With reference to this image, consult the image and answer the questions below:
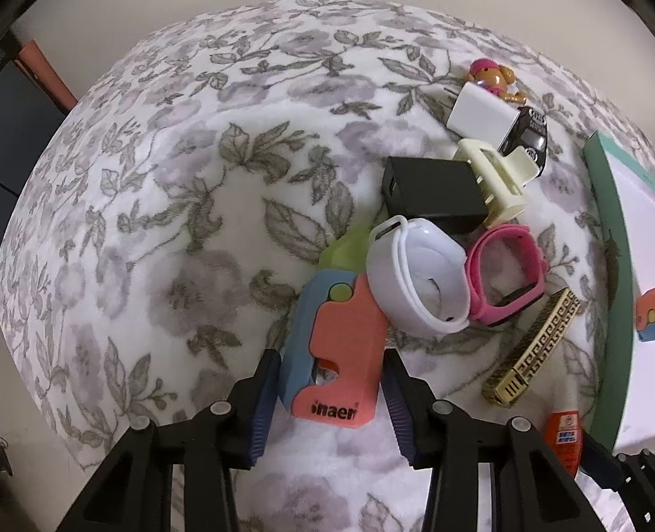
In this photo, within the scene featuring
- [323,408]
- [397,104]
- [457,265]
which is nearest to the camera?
[323,408]

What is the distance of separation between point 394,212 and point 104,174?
0.283 m

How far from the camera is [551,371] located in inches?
4.72

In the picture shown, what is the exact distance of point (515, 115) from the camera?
130 mm

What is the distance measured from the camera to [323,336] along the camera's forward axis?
10.9 cm

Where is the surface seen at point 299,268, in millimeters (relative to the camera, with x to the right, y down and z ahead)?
(-16, 1, 154)

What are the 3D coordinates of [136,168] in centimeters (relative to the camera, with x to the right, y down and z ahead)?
(-17.6, -9.5, 19.9)

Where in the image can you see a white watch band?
[419, 278]

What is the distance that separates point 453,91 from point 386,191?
143 millimetres

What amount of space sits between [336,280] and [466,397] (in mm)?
97

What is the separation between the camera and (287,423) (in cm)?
12.8

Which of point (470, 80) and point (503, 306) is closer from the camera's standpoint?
point (503, 306)

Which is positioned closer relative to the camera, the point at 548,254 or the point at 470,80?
the point at 548,254

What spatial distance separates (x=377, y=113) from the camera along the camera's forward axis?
18.6 centimetres

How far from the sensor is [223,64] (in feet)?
0.780

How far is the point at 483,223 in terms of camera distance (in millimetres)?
145

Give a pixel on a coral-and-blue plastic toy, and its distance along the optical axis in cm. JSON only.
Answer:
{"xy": [336, 363], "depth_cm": 10.3}

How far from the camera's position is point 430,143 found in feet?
0.569

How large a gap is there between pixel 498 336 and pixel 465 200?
3.08 inches
